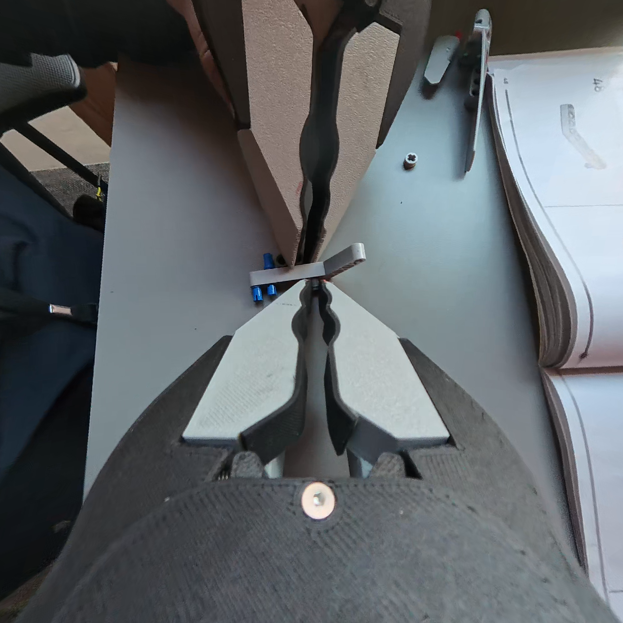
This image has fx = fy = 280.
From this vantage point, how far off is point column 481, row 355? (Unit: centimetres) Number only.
14
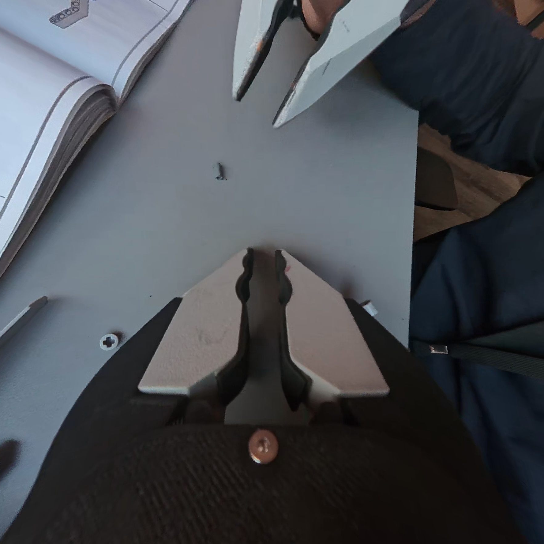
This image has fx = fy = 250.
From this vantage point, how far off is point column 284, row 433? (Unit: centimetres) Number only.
5
